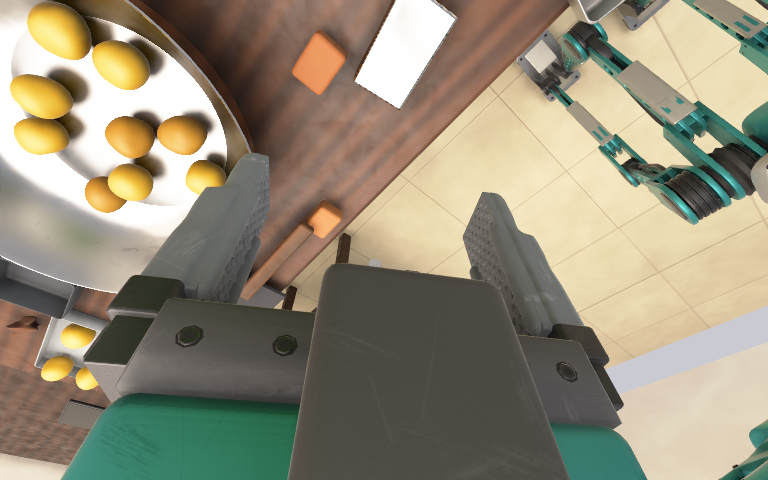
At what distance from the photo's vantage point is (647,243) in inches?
63.59

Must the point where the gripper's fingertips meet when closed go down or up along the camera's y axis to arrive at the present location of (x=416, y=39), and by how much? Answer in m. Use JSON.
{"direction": "up", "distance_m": 0.209}

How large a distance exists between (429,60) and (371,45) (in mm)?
70

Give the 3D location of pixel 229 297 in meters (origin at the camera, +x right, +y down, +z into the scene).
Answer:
(-0.051, 0.019, 0.111)

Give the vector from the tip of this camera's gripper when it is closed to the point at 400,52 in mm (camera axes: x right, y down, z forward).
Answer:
(23, -199, 236)

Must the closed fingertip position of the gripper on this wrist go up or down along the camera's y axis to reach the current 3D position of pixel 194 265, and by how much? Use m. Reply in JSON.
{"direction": "down", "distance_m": 0.025}

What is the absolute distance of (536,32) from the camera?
1.346ft

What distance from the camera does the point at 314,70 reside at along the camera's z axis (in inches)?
16.23

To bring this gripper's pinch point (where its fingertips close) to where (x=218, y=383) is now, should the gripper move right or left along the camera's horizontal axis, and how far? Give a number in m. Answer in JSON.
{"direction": "left", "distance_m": 0.024}

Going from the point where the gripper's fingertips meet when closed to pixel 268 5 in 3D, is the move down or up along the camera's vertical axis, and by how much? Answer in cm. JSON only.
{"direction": "up", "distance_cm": 25.4}

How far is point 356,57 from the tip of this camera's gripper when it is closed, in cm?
34.6

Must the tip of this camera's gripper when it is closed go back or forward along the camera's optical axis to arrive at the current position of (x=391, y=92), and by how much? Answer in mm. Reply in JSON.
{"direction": "forward", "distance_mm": 265}

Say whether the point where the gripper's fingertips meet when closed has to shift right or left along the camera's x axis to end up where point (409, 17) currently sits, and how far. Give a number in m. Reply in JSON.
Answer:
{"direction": "right", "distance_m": 0.032}

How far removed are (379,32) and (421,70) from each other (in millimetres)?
64

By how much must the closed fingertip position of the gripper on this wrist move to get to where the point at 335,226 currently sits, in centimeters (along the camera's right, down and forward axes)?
(-8.3, -0.6, 44.9)

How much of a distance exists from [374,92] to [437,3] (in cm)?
11.5

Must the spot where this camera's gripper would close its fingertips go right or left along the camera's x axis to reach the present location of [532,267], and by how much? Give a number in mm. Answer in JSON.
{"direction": "right", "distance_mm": 56}

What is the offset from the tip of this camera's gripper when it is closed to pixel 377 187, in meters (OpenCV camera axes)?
(-0.006, -0.067, 0.396)

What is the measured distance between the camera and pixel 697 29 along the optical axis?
104.3 cm

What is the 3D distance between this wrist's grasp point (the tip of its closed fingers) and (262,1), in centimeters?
37.2
